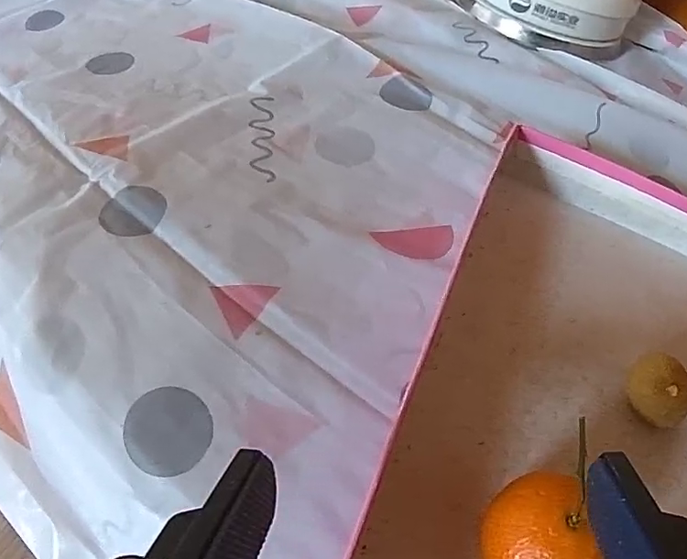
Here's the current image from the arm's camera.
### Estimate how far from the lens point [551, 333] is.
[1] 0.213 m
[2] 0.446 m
1

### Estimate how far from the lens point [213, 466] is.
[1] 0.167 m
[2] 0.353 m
1

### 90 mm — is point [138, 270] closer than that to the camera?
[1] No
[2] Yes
1

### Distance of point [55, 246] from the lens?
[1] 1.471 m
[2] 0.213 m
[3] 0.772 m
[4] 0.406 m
2

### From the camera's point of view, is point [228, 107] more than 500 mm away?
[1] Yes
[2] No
2

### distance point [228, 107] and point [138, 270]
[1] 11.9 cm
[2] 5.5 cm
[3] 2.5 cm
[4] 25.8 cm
1

